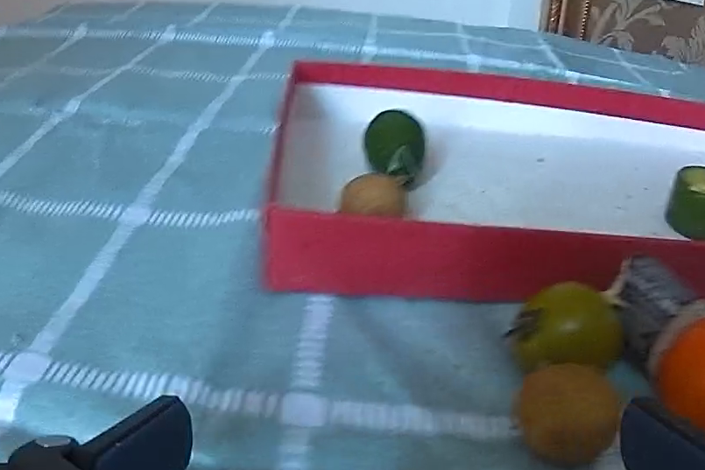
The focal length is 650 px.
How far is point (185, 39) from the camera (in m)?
0.524
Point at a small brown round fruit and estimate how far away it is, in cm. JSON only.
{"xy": [373, 192], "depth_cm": 25.3}
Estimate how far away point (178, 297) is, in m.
0.219
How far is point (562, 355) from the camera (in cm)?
18.6
